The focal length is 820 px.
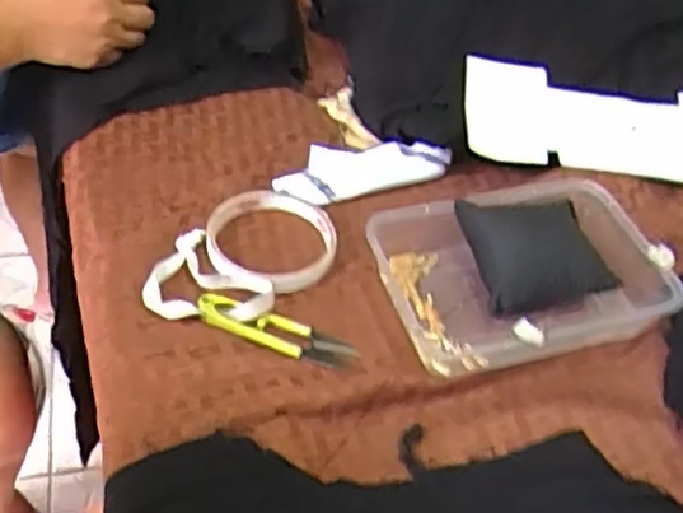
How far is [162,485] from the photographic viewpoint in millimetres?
423

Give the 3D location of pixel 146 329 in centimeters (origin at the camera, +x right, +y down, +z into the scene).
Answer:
(-11.6, 4.3, 48.4)

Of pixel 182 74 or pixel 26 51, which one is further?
pixel 182 74

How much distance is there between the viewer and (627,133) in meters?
0.624

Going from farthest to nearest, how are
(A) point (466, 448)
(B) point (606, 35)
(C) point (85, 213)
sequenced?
(B) point (606, 35)
(C) point (85, 213)
(A) point (466, 448)

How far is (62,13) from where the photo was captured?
0.622 metres

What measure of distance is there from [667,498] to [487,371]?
0.118m

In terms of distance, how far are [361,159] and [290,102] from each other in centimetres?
9.3

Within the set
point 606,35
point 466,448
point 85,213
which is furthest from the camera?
point 606,35

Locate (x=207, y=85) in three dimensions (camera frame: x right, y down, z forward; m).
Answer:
(-0.110, -0.141, 0.672)

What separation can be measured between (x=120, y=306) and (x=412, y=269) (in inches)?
7.46

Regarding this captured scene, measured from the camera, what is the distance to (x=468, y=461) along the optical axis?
1.541 feet

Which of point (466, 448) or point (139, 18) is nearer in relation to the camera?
point (466, 448)

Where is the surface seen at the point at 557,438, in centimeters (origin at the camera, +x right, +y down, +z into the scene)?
(12.5, 10.5, 47.9)

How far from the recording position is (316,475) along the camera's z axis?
44.0 cm

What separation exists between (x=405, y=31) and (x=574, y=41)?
148 mm

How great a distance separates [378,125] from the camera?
0.628m

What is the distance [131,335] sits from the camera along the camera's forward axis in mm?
480

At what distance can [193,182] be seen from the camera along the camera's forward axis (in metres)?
0.574

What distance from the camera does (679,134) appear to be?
0.627m

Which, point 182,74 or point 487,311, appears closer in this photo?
point 487,311

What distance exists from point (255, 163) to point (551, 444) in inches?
10.78

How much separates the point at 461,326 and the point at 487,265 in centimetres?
4.2
